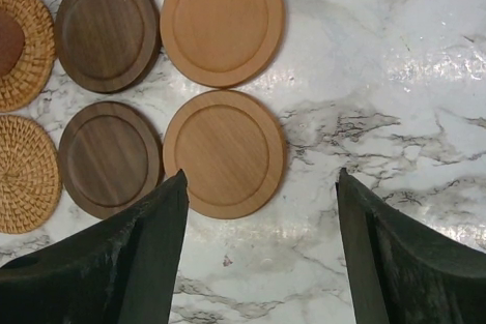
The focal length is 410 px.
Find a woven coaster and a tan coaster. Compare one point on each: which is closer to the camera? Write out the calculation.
Woven coaster: pixel (11, 181), depth: about 32.5 cm
Tan coaster: pixel (226, 140), depth: about 28.0 cm
Comparison: 28.0 < 32.5
Answer: tan coaster
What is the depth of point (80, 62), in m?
0.30
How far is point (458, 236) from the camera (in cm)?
25.3
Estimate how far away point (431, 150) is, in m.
0.26
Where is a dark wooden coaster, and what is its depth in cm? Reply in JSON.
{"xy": [106, 25], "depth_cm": 29.8}
